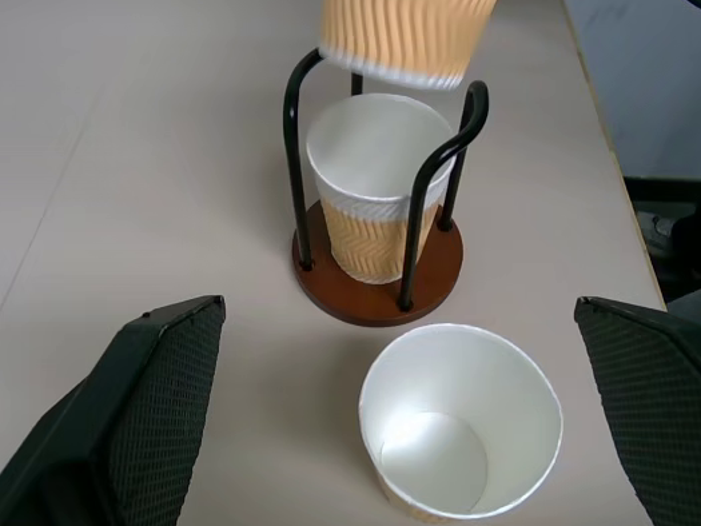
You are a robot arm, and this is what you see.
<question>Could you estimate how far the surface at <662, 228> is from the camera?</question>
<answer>100.6 centimetres or so.</answer>
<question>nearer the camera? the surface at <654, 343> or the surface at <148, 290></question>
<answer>Going with the surface at <654, 343>.</answer>
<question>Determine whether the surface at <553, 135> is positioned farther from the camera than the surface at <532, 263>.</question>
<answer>Yes.</answer>
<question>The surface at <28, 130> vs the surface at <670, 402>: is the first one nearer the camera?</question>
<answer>No.</answer>
